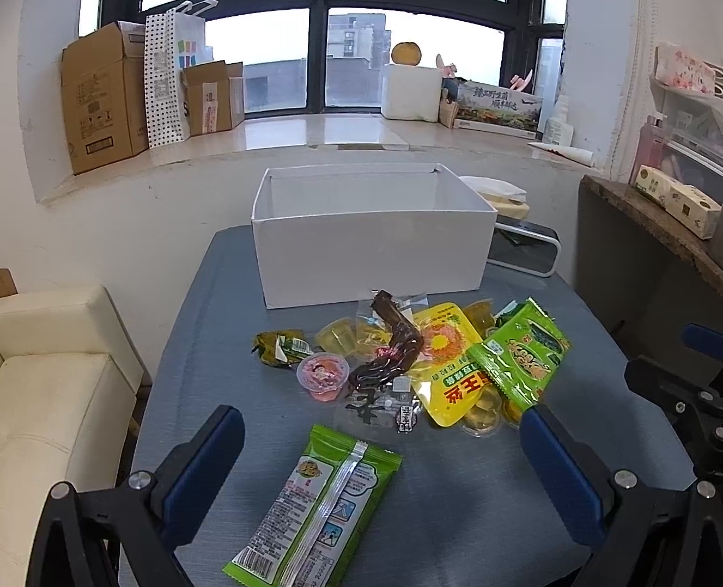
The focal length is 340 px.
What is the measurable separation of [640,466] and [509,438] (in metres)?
0.159

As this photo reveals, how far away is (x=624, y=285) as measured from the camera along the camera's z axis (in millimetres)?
940

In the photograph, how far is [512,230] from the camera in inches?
18.05

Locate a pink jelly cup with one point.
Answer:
[322,374]

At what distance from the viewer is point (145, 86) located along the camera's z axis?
62.1 centimetres

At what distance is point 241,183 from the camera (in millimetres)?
606

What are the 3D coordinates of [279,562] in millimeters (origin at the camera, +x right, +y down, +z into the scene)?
(-59, 179, 167)

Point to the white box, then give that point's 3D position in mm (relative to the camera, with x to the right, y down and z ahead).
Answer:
(375, 255), at (15, -44, 382)

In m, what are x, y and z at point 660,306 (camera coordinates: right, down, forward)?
(1.207, 0.033, 0.957)

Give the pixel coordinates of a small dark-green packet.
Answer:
(279, 348)

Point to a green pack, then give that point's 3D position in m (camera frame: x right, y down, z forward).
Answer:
(319, 517), at (-0.033, 0.157, 0.197)

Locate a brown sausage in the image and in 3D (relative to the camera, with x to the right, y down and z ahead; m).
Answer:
(406,344), at (0.041, 0.046, 0.299)

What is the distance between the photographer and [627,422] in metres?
0.259

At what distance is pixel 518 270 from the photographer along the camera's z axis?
19.19 inches

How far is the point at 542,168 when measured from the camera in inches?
26.07

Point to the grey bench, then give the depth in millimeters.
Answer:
[500,543], 185 millimeters

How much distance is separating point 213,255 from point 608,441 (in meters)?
0.600

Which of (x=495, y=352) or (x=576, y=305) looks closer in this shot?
(x=495, y=352)

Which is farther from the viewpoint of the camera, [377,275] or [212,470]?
[377,275]

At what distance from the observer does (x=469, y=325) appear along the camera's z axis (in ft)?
1.066

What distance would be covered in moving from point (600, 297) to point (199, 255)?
1.227 m

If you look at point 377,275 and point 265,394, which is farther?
point 377,275

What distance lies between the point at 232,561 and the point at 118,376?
768 millimetres
